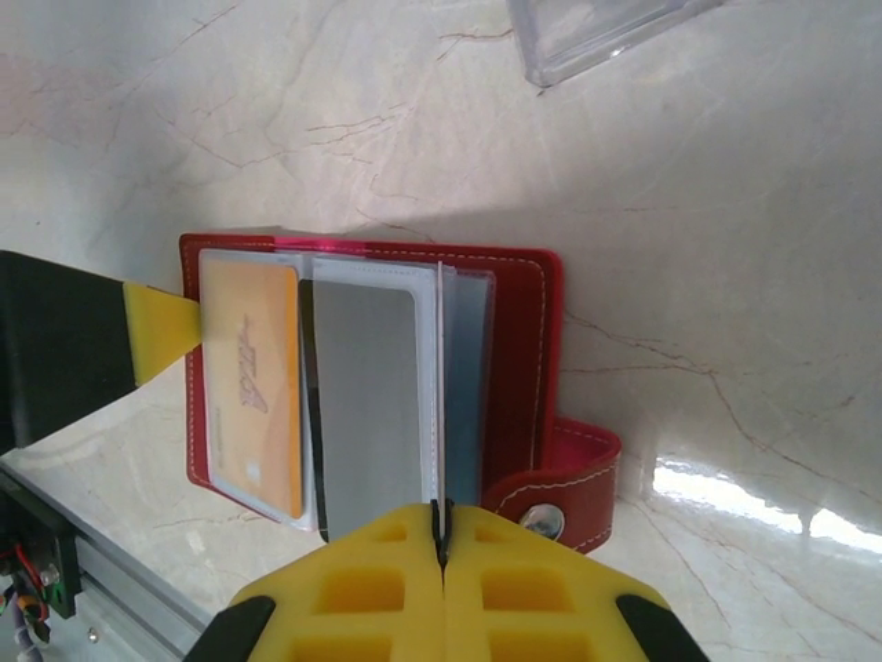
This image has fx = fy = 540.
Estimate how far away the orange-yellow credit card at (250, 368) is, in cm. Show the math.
Physical size ≈ 8.5 cm
Opposite edges: (248, 262), (254, 497)
Size in the image = √((254 - 248)² + (497 - 262)²) = 235 px
Distance = focal length × physical size / size in the image = 540 × 8.5 / 235 = 19.5 cm
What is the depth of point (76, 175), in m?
0.264
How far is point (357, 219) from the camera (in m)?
0.163
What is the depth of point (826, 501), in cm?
10.6
